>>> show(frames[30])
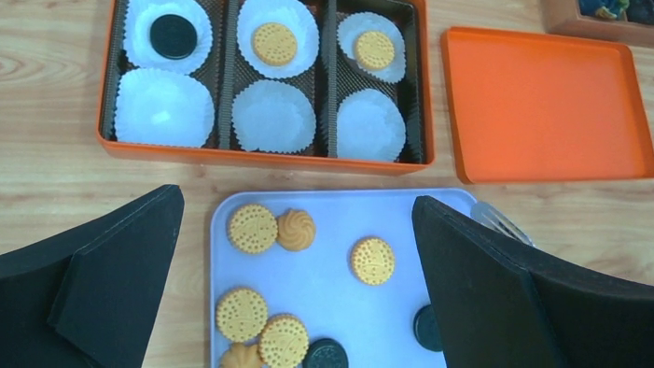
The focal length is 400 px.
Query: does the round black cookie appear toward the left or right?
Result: Left.
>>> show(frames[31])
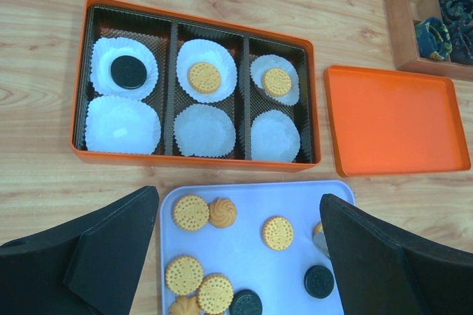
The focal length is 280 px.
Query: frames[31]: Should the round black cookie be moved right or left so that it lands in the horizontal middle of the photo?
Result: Left.
